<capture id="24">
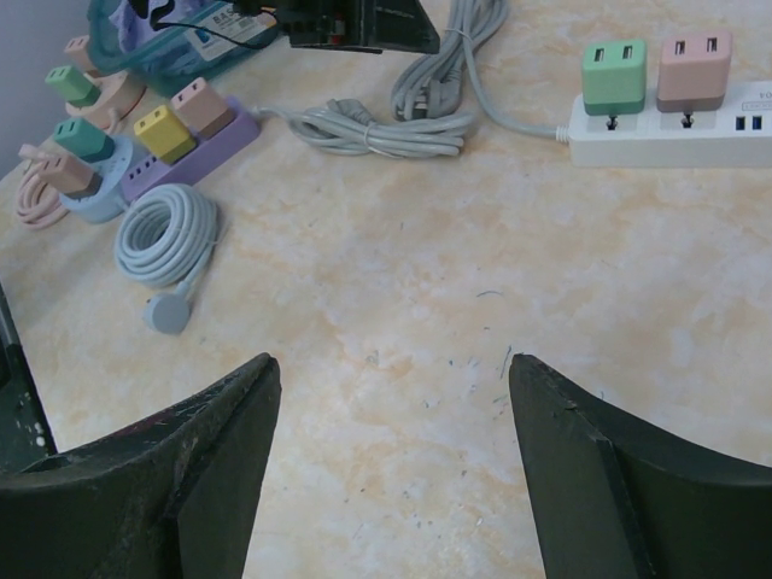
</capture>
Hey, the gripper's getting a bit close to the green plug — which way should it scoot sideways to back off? left
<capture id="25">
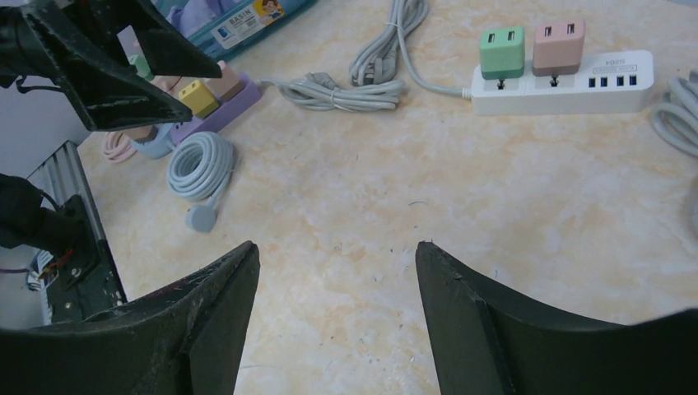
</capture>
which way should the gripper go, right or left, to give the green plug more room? left
